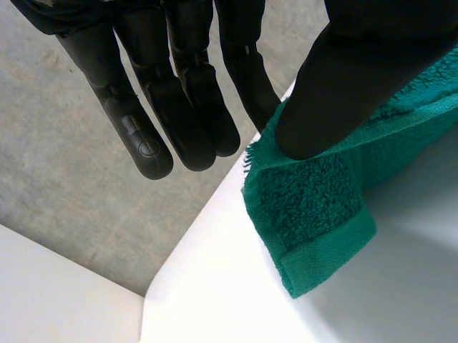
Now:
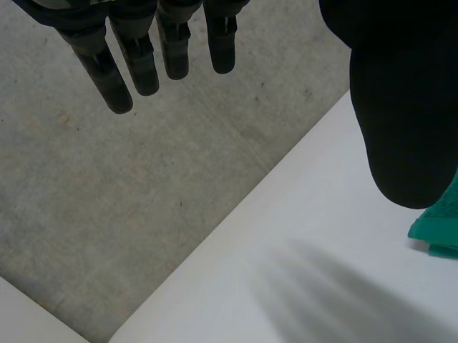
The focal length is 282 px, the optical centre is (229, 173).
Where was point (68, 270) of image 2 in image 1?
[93, 224]
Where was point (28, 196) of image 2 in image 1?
[34, 152]
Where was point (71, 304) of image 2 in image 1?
[104, 256]
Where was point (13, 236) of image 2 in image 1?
[29, 196]
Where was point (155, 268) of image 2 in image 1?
[182, 210]
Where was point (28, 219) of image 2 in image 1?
[40, 177]
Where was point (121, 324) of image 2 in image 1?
[157, 270]
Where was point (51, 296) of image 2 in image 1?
[82, 252]
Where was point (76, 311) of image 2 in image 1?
[111, 263]
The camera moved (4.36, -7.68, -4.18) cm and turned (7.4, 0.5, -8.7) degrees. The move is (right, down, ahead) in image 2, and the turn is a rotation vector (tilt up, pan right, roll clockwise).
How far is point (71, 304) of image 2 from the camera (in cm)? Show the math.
Same point in image 1: (104, 256)
Lens distortion: small
Without the rotation = (104, 256) rotated by (-7.4, -0.5, 8.7) degrees = (81, 276)
Disparity in y = 276 - 304 = -28 px
Pixels from centre = 276 - 173 = 103 px
Depth = (focal length * move down - pixels from centre * move ahead) / disparity = (282 * (-7.68) - 103 * (-4.18)) / (-28) = (-2165.76 - (-430.54)) / (-28) = -1735.22 / (-28) = 62.0 cm
